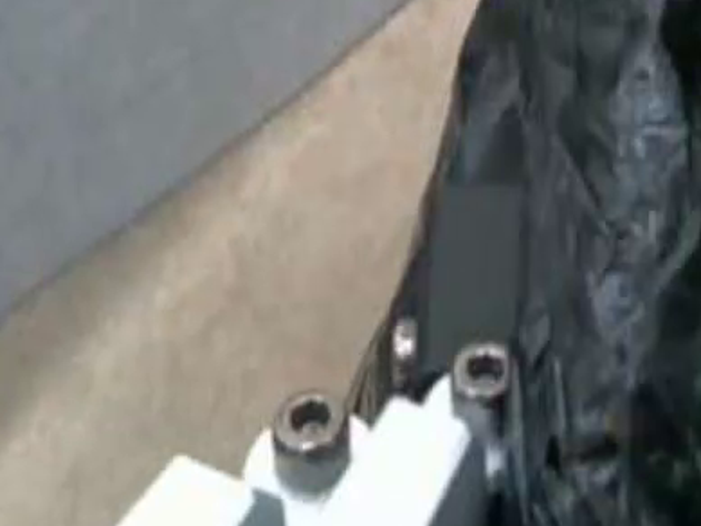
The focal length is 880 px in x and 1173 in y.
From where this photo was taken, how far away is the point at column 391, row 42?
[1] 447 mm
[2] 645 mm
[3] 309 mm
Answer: 2
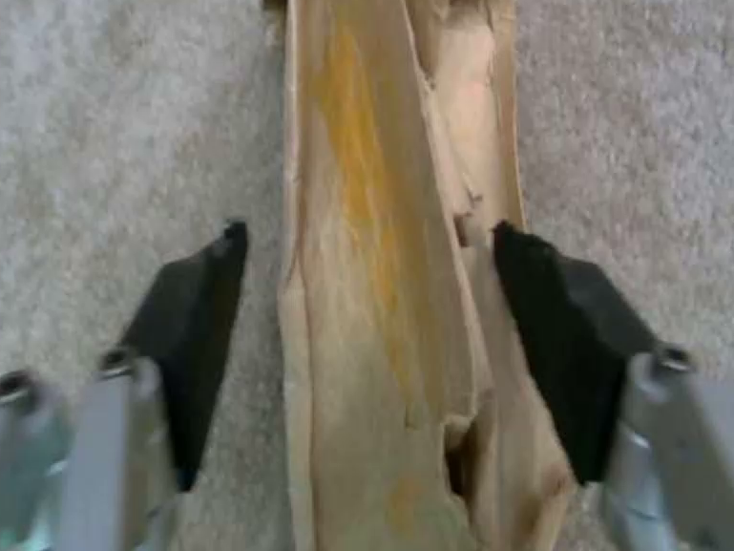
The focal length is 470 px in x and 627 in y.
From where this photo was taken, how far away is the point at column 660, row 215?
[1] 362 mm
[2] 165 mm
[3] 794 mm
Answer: 2
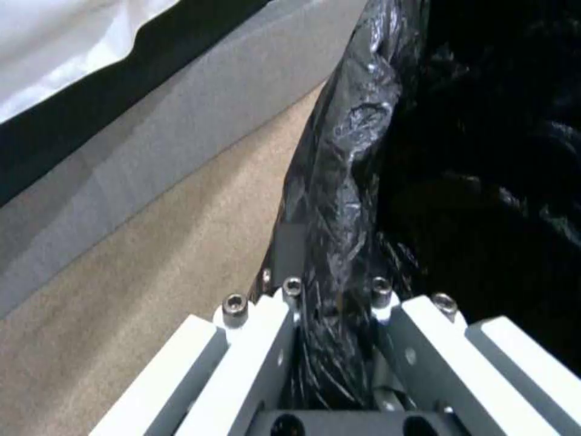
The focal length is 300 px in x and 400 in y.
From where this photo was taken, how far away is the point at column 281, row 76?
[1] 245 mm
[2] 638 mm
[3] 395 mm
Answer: 2
